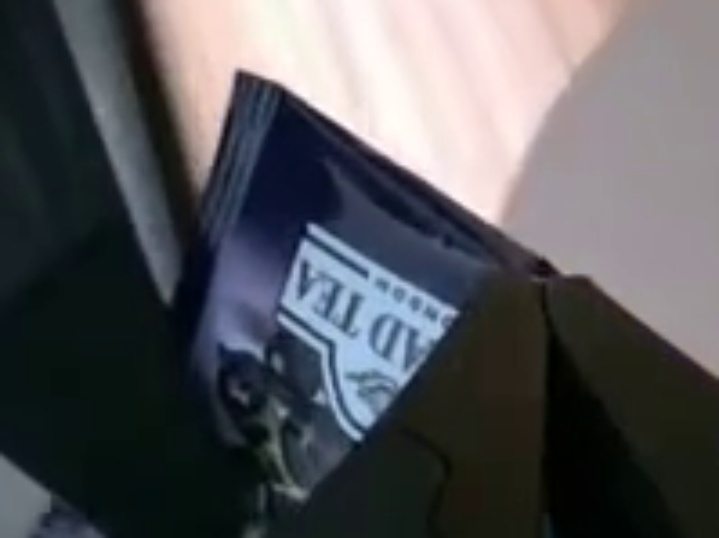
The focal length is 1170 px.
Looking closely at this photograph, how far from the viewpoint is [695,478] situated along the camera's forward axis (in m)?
0.068

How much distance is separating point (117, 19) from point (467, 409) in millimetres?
476

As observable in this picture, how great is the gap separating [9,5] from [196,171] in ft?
1.207

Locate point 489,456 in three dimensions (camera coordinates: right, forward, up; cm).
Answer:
(0.8, 7.1, -1.1)

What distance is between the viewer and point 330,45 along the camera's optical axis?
1.318 ft

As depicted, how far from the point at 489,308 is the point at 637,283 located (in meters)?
0.206

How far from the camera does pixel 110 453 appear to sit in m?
0.133

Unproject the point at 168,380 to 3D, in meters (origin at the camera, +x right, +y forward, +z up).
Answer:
(-0.021, 0.134, -0.012)

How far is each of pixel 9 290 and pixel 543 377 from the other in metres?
0.072

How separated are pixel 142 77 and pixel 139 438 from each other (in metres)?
0.406

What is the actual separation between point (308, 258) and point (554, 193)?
0.201 meters

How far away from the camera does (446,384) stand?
0.083 m

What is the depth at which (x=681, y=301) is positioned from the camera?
0.282 metres

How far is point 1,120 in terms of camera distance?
13.4cm

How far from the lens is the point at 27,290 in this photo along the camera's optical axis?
5.25 inches

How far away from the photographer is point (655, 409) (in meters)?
0.077

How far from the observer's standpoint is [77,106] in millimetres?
135

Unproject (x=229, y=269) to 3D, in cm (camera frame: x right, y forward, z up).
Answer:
(-1.4, 12.8, 0.0)
